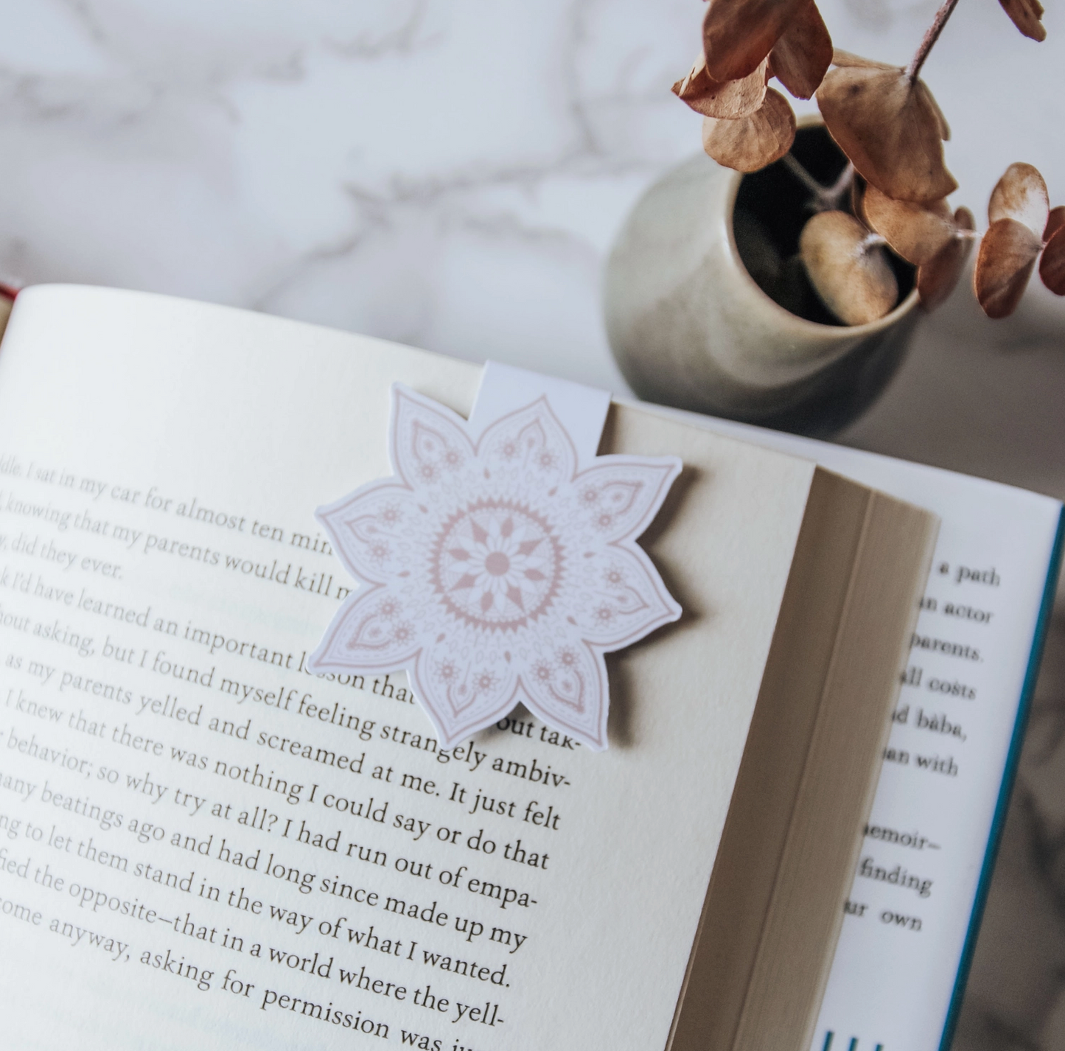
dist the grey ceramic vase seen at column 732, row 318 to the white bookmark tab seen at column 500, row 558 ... 2 in
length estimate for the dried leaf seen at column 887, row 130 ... 1 in
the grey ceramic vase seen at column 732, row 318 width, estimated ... 2 in
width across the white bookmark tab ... 2 in
